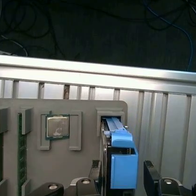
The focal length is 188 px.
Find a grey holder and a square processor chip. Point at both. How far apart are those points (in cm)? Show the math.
Grey holder: pixel (84, 110), depth ≈ 28.5 cm
Square processor chip: pixel (56, 127), depth ≈ 27.6 cm
Gap in the image plane ≈ 4.7 cm
Depth gap = 28.5 − 27.6 = 0.9 cm
Total distance = √(gap in the image plane² + depth gap²) = √(4.7² + 0.9²) = 4.8 cm
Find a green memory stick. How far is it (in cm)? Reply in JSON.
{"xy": [21, 150], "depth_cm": 26.6}
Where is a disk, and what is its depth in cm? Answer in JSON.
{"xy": [120, 157], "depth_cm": 14.1}
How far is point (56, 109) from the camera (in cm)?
28.2
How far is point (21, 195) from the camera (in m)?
0.263
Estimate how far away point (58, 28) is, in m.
1.076
